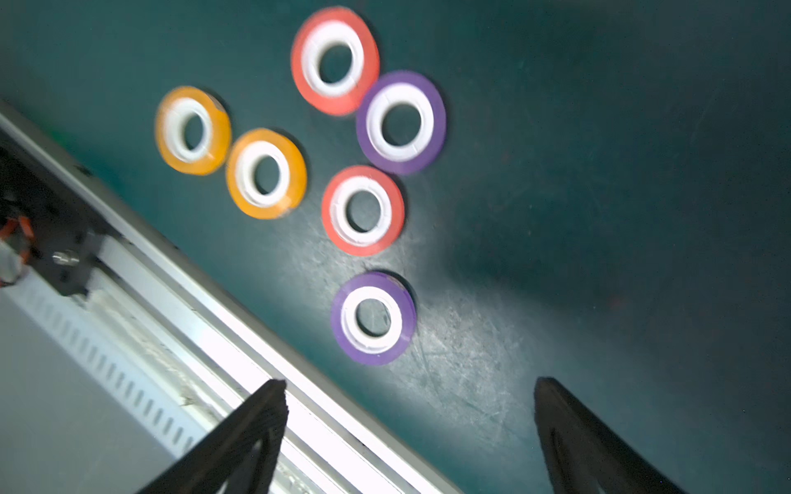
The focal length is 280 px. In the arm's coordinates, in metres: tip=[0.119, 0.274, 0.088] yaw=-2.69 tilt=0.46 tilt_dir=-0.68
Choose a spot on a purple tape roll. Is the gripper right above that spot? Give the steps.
Purple tape roll: at (399, 88)
Where the gripper would land: (435, 323)
Offset right in the picture ≈ -0.023 m
Offset up in the picture ≈ 0.134 m
Picture right, in the arm's axes = (cos(yaw), sin(yaw)) = (cos(-2.69), sin(-2.69)) = (-0.900, -0.436)
Picture up, in the arm's axes = (-sin(yaw), cos(yaw)) = (0.436, -0.900)
Move = offset right * picture right + offset up * picture up = -0.023 * (-0.900, -0.436) + 0.134 * (0.436, -0.900) = (0.079, -0.111) m
Target = tip + move = (0.119, 0.274) + (0.079, -0.111) = (0.198, 0.163) m
Distance to move = sqrt(0.079^2 + (-0.111)^2) = 0.136 m
Lined up (within 0.02 m)? 0.136 >= 0.02, so no
